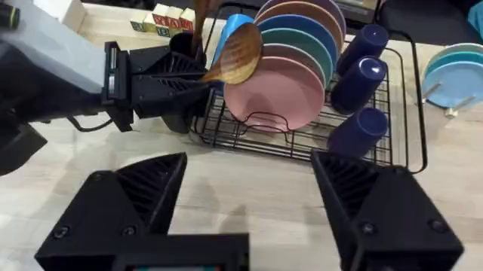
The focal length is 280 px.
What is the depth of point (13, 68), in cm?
25.8
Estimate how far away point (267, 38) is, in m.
0.452
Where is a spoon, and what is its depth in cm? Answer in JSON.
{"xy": [235, 55], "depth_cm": 33.0}
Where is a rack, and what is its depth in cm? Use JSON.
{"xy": [303, 143], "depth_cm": 54.8}
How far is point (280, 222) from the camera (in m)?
0.485
